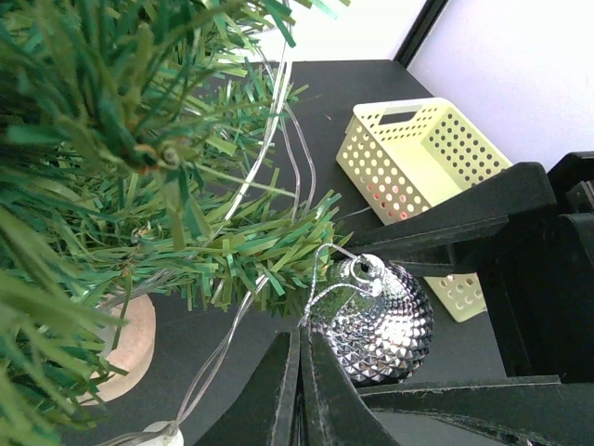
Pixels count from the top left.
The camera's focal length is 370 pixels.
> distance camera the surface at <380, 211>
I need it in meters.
~0.468 meters
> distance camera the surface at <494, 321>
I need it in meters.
~0.160 meters
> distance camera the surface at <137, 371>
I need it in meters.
~0.261 meters
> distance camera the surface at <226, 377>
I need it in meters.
~0.301 meters
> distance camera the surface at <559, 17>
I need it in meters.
~0.605 meters
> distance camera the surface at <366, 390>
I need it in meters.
~0.113 meters
